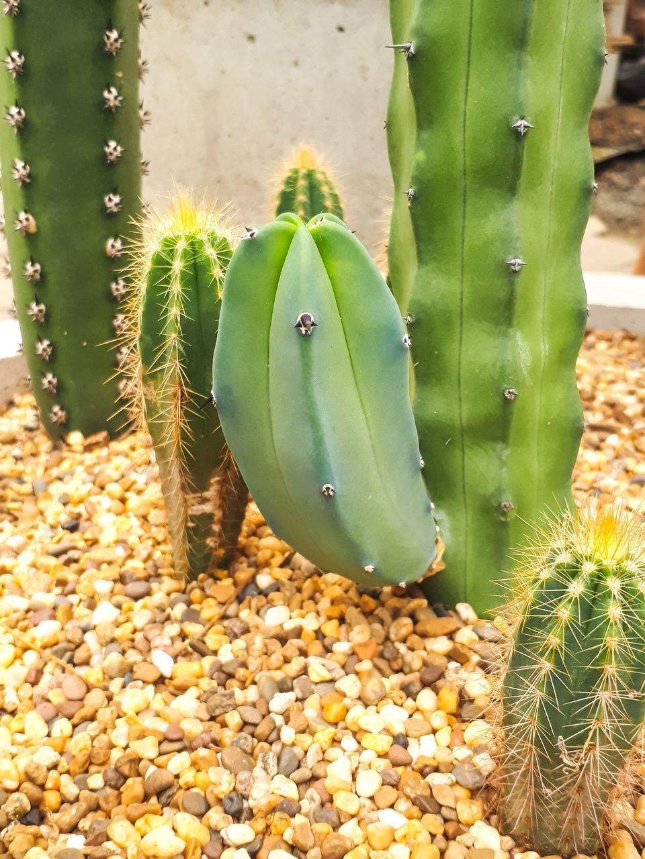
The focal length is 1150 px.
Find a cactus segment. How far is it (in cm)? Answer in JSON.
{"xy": [186, 382], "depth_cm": 71.5}
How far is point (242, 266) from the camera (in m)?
0.604
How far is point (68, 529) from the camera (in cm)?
88.0
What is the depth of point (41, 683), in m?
0.727
